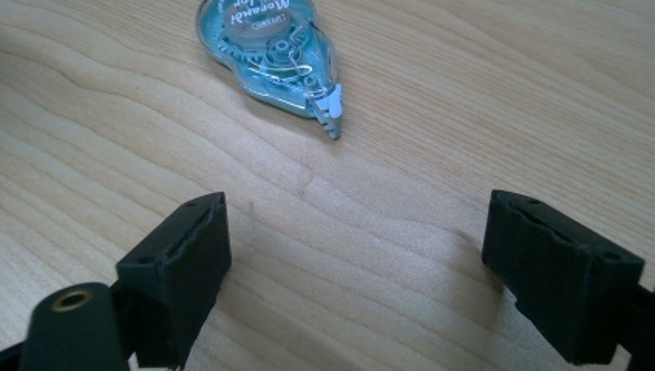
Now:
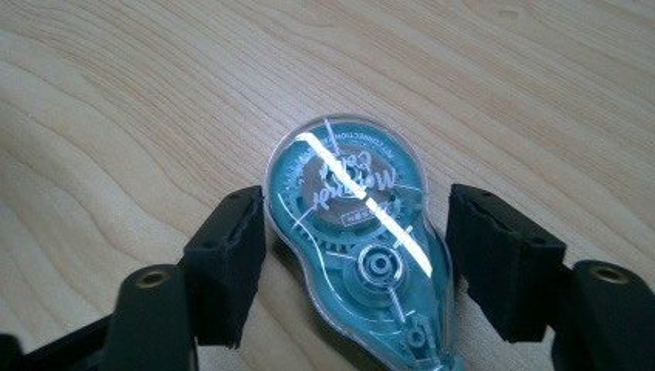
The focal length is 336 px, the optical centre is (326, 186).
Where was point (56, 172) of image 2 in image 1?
[25, 52]
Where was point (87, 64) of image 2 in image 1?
out of view
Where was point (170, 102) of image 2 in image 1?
[116, 1]
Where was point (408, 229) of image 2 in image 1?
[300, 27]
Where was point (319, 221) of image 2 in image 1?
[239, 40]
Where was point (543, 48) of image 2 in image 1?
out of view
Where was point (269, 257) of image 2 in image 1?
[207, 76]
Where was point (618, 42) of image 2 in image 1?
out of view
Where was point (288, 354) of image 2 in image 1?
[226, 124]
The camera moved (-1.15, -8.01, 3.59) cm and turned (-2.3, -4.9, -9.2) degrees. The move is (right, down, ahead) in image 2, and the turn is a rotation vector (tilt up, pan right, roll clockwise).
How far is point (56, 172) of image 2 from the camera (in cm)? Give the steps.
In image 1: (25, 52)
Lens distortion: small
With the camera's turn undone = (25, 52) rotated by (2.3, 4.9, 9.2) degrees = (92, 3)
Parallax in y = 3 - 172 = -169 px
Pixels from centre = 3 - 186 = -183 px
Depth = (focal length * move down - pixels from centre * move ahead) / parallax = (336 * (-8.01) - (-183) * 3.59) / (-169) = (-2691.36 - (-656.97)) / (-169) = -2034.39 / (-169) = 12.0 cm
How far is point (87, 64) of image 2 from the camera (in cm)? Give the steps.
In image 1: out of view, so can't triangulate
Estimated depth ~ 14.4 cm
